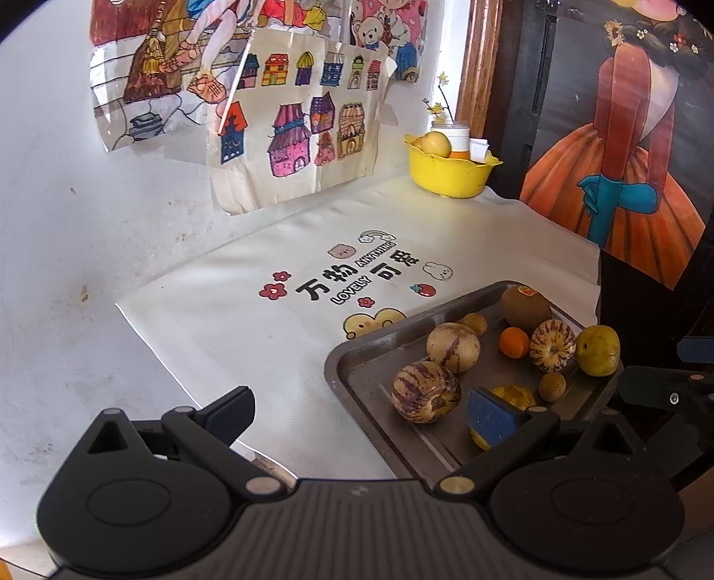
Operator: Of the right or left border of the picture, which does the kiwi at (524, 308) sit nearer to?
Robot: right
Operator: Suppose the kiwi gets nudged to the left in the picture; would it end up more centred?
Robot: yes
